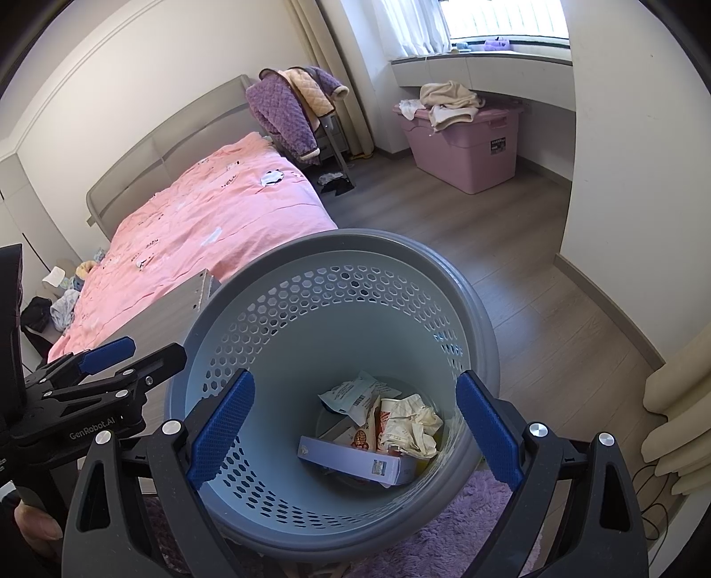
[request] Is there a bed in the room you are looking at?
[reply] Yes, there is a bed in the room.
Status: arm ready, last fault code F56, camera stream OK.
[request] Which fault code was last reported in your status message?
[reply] F56
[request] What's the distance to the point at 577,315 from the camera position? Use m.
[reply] 0.702m
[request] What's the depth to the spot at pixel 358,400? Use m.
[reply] 0.344m
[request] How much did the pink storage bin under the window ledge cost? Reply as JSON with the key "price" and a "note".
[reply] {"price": null, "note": "The price can't be told from the photo."}
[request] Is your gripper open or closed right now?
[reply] It is open.
